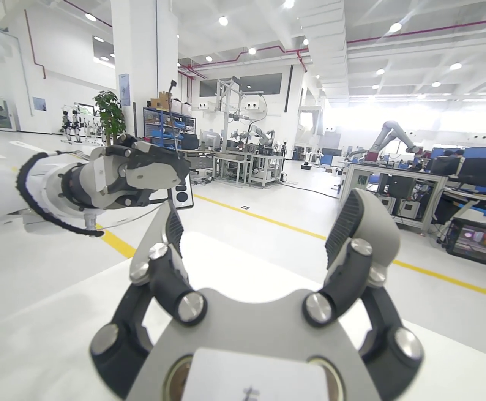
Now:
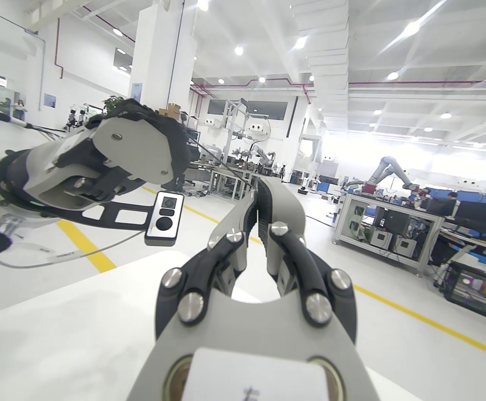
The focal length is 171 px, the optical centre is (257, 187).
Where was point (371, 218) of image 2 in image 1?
[375, 186]
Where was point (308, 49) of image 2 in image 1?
[299, 8]
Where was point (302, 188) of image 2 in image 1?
[305, 163]
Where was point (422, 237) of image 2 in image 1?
[426, 198]
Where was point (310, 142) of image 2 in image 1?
[310, 115]
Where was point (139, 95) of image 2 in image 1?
[128, 87]
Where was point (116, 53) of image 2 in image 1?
[94, 42]
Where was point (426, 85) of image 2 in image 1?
[431, 34]
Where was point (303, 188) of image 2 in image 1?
[306, 163]
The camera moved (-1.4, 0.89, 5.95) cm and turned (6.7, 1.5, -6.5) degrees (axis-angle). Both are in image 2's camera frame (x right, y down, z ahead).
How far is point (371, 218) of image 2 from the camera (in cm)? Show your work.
Match in image 1: (375, 186)
Lens distortion: small
Corrected for the turn = (375, 186) rotated by (-6.7, -1.5, 6.5) degrees = (368, 219)
Parallax in x = 368 − 371 = -3 px, too small to triangulate
Depth by eye ≈ 318.3 cm
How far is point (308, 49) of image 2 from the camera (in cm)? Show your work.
Match in image 1: (299, 8)
Lens distortion: small
Corrected for the turn = (299, 8) rotated by (-6.7, -1.5, 6.5) degrees = (307, 51)
Parallax in y = 51 − 49 = 2 px, too small to triangulate
Depth by eye ≈ 374.6 cm
